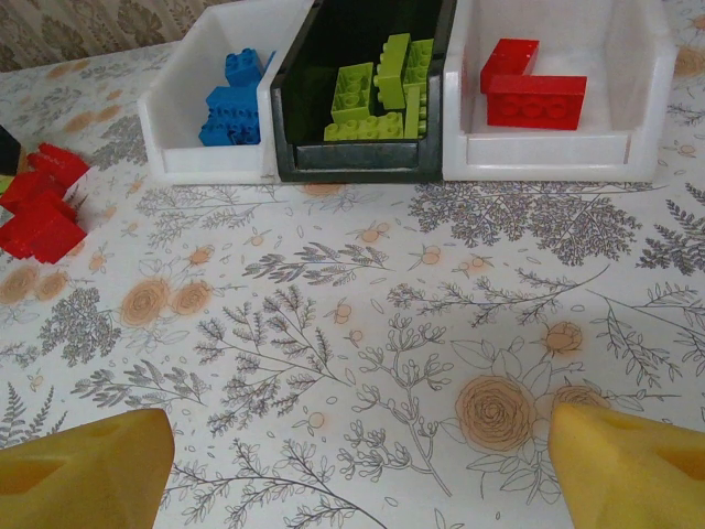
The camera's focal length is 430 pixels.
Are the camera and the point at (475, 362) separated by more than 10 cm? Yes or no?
Yes.
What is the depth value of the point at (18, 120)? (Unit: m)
Estimated at 0.564 m.
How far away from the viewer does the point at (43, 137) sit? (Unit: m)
It's roughly 0.521 m from the lens.
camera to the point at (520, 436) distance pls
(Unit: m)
Around 0.213 m.
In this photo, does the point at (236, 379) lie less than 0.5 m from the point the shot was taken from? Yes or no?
Yes.
